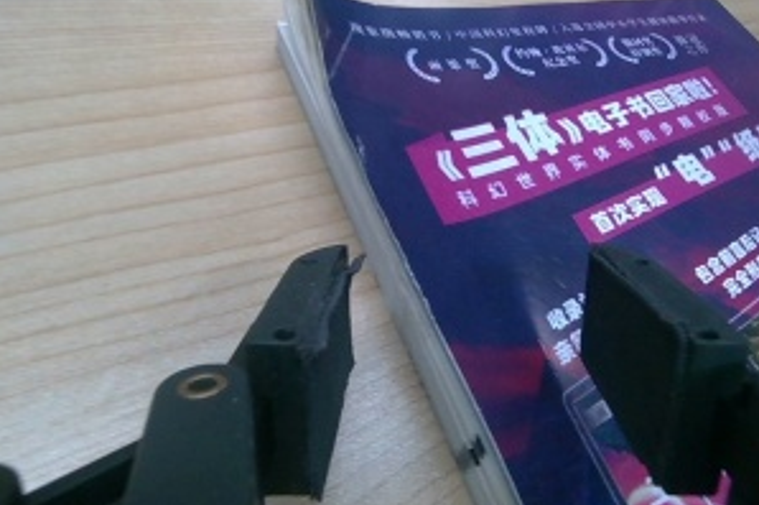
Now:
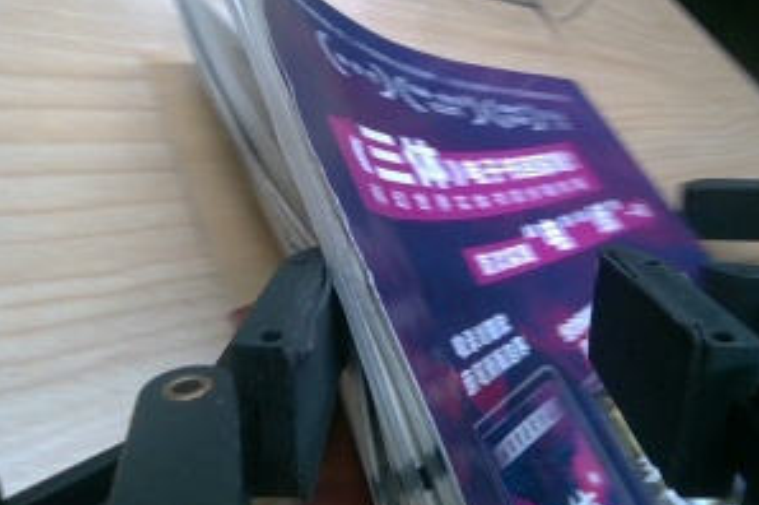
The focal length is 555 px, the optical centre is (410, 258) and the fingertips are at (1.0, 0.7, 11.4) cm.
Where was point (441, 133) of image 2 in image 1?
[554, 92]
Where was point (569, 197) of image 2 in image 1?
[707, 127]
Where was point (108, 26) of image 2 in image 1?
[249, 26]
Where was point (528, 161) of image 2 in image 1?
[659, 95]
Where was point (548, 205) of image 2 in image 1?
[683, 139]
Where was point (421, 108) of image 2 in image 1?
[531, 72]
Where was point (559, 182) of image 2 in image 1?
[695, 112]
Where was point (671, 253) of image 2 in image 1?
out of view
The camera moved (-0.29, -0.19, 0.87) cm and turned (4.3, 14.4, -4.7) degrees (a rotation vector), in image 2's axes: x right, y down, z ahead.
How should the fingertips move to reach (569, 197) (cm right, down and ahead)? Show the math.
Match in image 1: (707, 127)
Lens distortion: small, but there's too little parallax to triangulate reliably
Depth ~ 18.9 cm
Right of the camera = (x - centre x) * depth / focal length = (569 - 410) * 18.9 / 555 = 5.4 cm
Down from the camera = (y - centre y) * depth / focal length = (197 - 258) * 18.9 / 555 = -2.1 cm
Offset = (right, down, depth) - fingertips = (5.4, -2.1, 18.9) - (1.0, 0.7, 11.4) = (4.4, -2.8, 7.5) cm
Is that point where the fingertips would close? no
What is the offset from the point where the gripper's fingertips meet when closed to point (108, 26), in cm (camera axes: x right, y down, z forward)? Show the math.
Match in image 1: (249, 26)
Lens distortion: small
With the camera's turn undone = (249, 26) rotated by (-4.3, -14.4, 4.7) degrees = (111, 33)
Parallax in y = 33 - 26 = 7 px, too small to triangulate
Depth ~ 14.8 cm
Right of the camera = (x - centre x) * depth / focal length = (108 - 410) * 14.8 / 555 = -8.1 cm
Down from the camera = (y - centre y) * depth / focal length = (26 - 258) * 14.8 / 555 = -6.2 cm
Offset = (right, down, depth) - fingertips = (-8.1, -6.2, 14.8) - (1.0, 0.7, 11.4) = (-9.1, -6.9, 3.4) cm
Is that point where the fingertips would close? no
